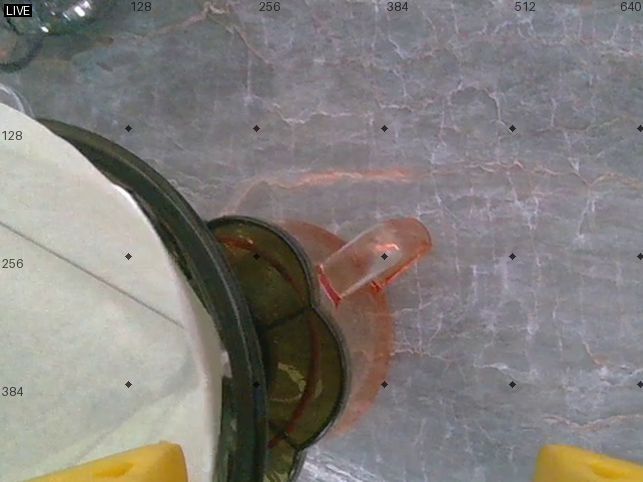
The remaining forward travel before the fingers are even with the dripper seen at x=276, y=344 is 65 millimeters.
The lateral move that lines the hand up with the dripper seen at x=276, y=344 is 25 millimeters left.
